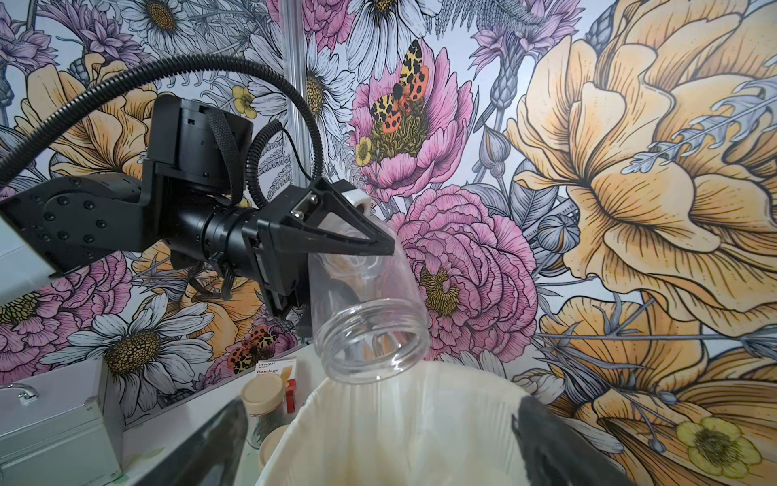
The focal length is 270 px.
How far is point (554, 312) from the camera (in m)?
0.395
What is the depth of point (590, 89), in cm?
32.6
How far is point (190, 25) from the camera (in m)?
0.563
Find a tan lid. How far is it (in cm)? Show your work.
Pixel: (263, 393)
Edge pixels: (257, 375), (270, 411)
Size in the image = √((270 - 257)² + (411 - 375)²) = 38 px
Physical size ≈ 7.4 cm
Distance from the camera = focal length × physical size / size in the image = 270 × 7.4 / 38 = 52.6 cm
